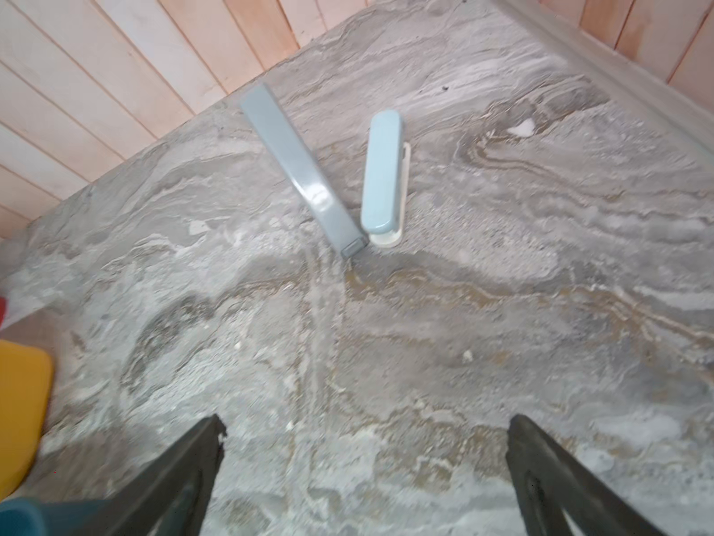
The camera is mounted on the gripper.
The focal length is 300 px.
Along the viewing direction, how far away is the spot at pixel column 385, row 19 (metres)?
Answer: 0.402 m
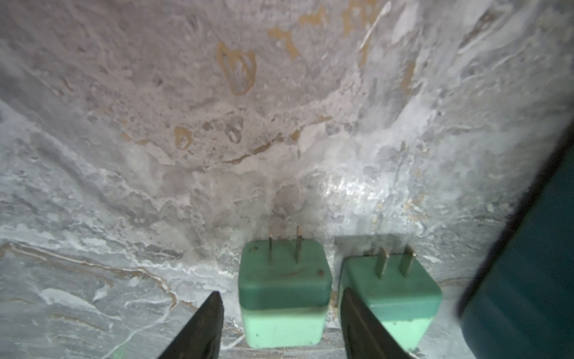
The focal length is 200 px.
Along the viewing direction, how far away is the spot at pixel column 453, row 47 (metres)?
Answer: 0.072 m
